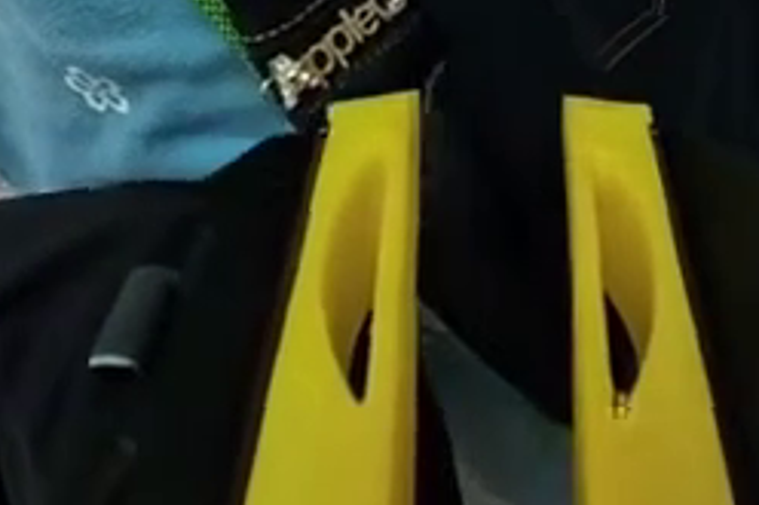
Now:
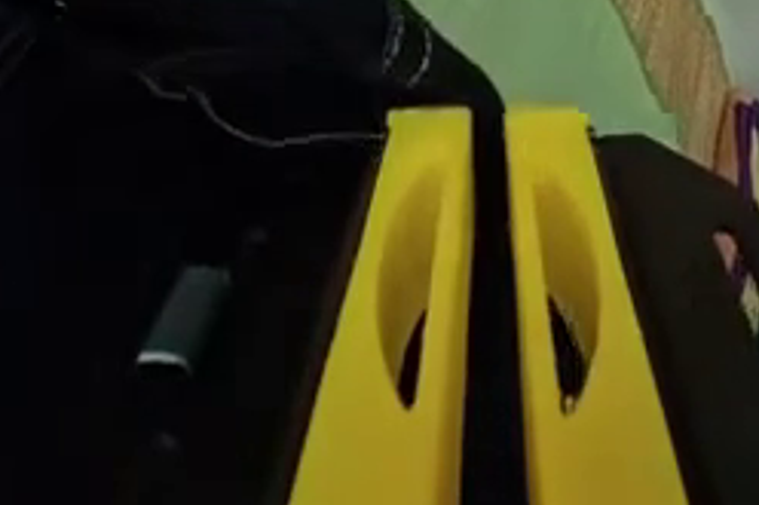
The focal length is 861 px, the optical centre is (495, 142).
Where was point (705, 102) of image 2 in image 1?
out of view
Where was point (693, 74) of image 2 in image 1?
out of view
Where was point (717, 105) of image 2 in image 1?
out of view
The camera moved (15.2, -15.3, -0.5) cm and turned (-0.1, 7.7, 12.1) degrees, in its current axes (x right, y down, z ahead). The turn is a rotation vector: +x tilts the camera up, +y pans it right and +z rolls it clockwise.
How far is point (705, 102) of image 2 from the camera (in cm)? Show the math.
In image 1: out of view, so can't triangulate
Depth by eye ≈ 134.2 cm
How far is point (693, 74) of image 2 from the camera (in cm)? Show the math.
In image 1: out of view, so can't triangulate
Depth by eye ≈ 127.1 cm
